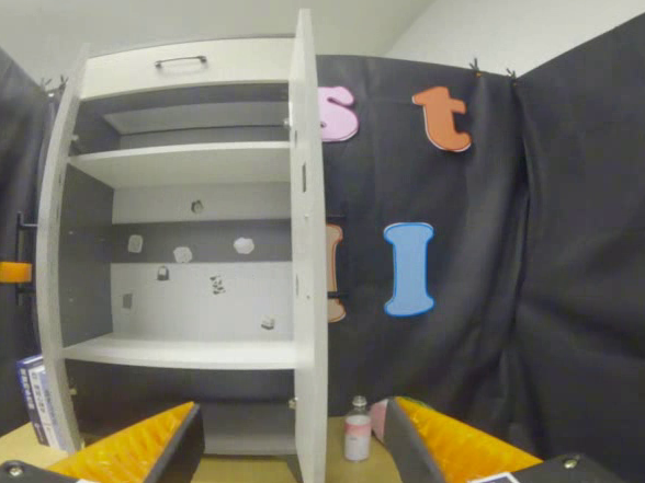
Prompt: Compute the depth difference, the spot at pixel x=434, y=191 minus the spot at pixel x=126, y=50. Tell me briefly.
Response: About 54.5 cm.

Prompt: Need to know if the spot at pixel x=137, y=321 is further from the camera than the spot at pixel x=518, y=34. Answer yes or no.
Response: No.

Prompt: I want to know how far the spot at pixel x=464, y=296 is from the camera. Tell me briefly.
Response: Roughly 109.0 cm from the viewpoint.

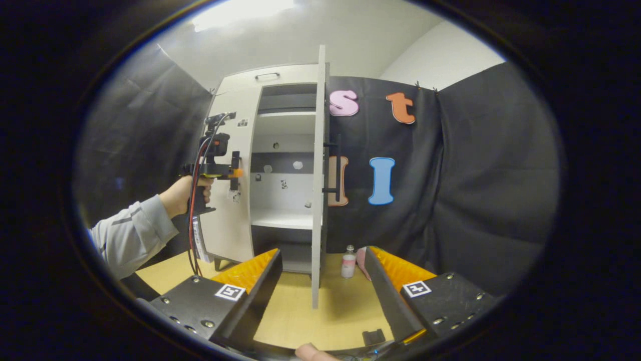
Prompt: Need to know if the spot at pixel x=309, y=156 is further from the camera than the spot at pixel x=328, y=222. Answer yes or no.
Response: No.

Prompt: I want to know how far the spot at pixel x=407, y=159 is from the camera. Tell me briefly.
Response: Roughly 95.2 cm from the viewpoint.

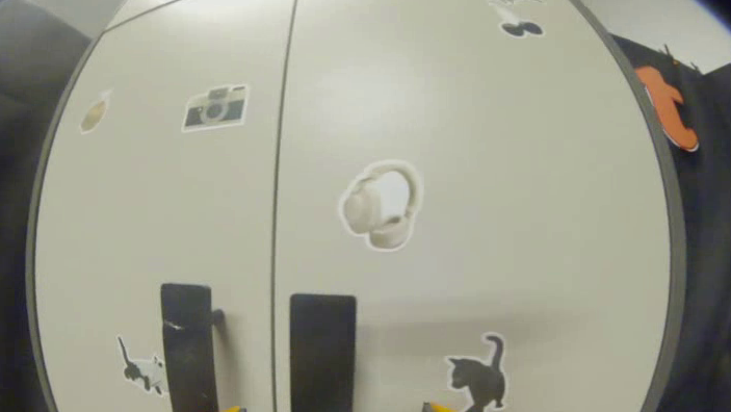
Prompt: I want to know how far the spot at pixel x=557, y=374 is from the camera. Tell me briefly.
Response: Roughly 15.5 cm from the viewpoint.

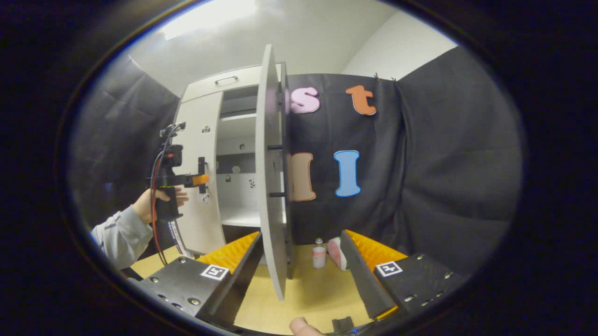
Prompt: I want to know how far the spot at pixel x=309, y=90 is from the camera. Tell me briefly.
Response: Roughly 94.1 cm from the viewpoint.

